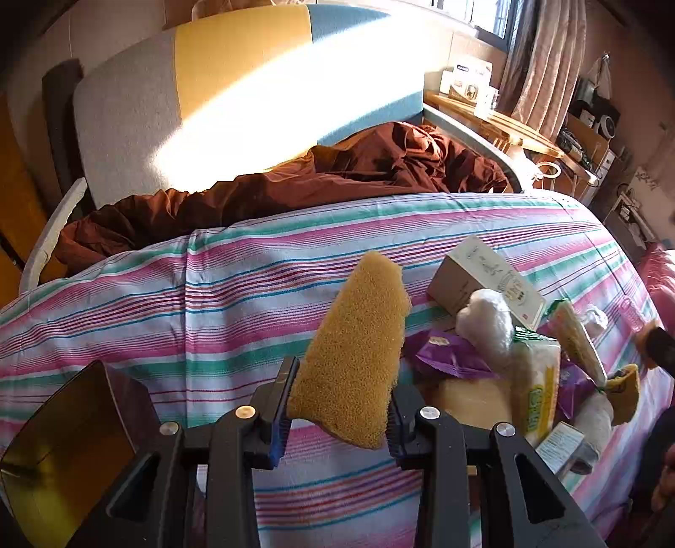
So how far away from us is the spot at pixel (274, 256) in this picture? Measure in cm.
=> 23.2 cm
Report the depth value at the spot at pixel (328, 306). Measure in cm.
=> 21.2 cm
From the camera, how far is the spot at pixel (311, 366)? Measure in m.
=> 0.087 m
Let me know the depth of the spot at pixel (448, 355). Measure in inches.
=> 5.9 in
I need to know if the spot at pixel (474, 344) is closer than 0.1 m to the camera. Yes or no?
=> no
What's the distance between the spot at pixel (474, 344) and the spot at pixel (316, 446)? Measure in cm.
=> 12.4 cm
